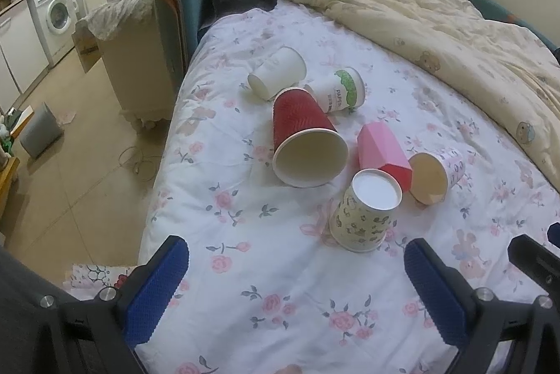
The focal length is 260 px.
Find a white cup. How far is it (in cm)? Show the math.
Position in the image: (277, 74)
Opposite edges: (254, 94), (302, 57)
Span in pixels = sqrt((302 - 254)**2 + (94 - 57)**2) = 61 px
Real span ~ 9.9 cm
Depth = focal length * real span / span in pixels = 260 * 9.9 / 61 = 42.2 cm
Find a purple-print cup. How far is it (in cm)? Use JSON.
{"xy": [437, 172], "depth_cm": 28.1}
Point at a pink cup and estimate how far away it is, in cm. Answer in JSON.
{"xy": [383, 151], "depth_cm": 29.3}
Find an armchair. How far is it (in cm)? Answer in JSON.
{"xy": [174, 11], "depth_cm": 41.0}
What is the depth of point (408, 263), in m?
0.103
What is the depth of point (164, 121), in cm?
102.2
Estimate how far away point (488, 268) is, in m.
0.248
